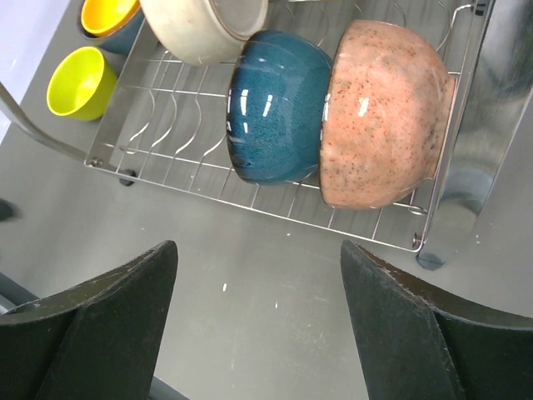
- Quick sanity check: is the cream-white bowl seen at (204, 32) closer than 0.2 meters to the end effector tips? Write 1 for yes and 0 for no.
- 0
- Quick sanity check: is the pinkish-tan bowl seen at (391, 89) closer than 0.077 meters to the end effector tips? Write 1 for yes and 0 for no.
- 0
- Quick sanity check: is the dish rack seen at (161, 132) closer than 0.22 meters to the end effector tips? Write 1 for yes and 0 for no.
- 0
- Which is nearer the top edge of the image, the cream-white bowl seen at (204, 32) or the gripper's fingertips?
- the cream-white bowl seen at (204, 32)
